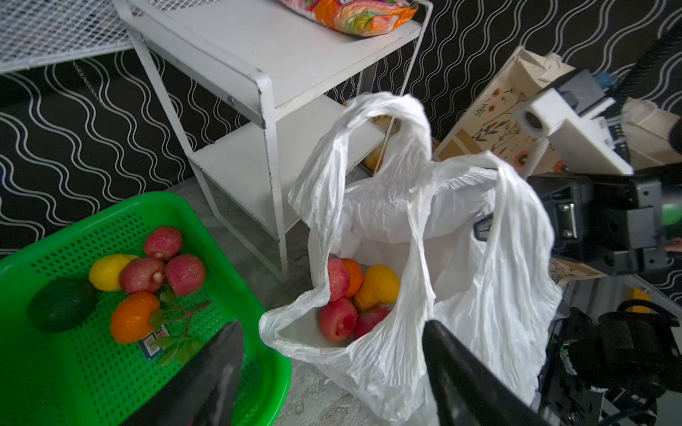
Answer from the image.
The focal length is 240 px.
1. Estimate depth: the spot at (197,272).
38.4 cm
2. Which is nearer to the camera, would you say: the spot at (456,228) or the spot at (434,381)?
the spot at (434,381)
3. What's the distance to the spot at (425,77) from the camera position?
68.7 cm
4. distance from camera to the spot at (356,266)?
43.3 cm
5. Need depth of the spot at (166,103) from the camera.
30.9 cm
